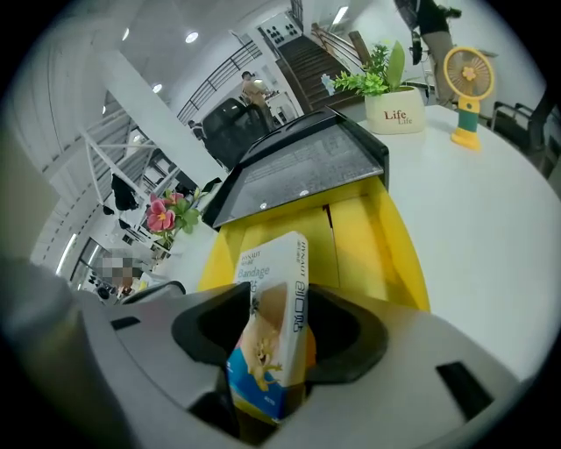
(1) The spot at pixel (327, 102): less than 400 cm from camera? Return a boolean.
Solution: true
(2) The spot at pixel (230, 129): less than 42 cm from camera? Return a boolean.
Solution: false
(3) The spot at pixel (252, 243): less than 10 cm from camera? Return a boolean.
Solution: false
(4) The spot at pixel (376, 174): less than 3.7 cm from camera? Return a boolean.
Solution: false
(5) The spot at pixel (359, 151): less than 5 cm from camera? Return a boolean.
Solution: false
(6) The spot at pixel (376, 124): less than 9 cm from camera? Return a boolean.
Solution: false
